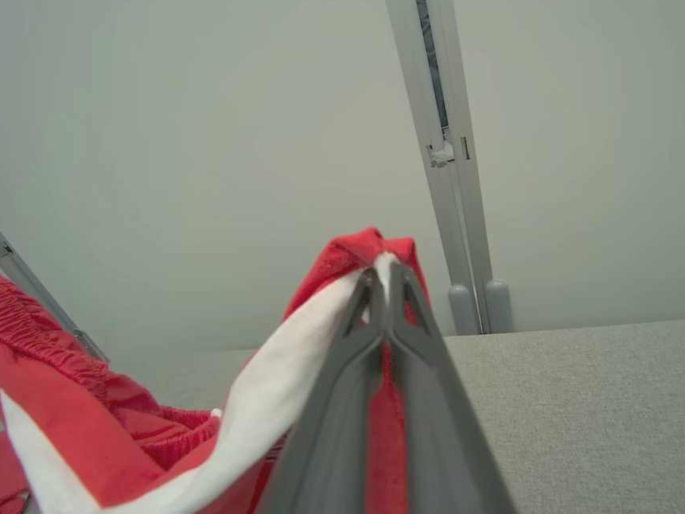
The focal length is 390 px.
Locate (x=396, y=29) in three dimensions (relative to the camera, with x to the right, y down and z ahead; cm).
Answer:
(7.2, -30.4, 50.9)

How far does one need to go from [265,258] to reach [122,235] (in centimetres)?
31.7

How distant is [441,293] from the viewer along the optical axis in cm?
72.0

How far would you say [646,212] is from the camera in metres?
0.542

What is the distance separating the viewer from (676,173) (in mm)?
502

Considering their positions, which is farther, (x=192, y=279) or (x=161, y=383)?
(x=192, y=279)

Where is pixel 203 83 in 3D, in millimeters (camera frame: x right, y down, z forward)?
(-217, -271, 620)

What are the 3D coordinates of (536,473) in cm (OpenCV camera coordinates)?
(14.0, 15.7, 27.5)

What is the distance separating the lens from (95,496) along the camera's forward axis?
148 mm

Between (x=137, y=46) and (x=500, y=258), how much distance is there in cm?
67.3

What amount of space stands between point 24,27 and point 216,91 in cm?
33.6

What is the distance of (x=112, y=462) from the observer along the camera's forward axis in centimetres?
16.1

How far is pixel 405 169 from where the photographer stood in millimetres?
612

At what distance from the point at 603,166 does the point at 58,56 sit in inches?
34.25

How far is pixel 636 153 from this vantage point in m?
0.504

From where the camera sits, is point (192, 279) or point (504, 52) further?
point (192, 279)

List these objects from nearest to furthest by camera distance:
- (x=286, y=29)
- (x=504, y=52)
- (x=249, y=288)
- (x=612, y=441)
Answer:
(x=612, y=441) < (x=504, y=52) < (x=286, y=29) < (x=249, y=288)

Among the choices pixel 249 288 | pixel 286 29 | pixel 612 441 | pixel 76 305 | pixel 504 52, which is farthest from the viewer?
pixel 76 305

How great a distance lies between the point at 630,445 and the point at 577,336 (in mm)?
125

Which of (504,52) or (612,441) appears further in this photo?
(504,52)

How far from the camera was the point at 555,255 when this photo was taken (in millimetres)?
620

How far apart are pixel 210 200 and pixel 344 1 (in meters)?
0.409

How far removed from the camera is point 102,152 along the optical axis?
739 mm
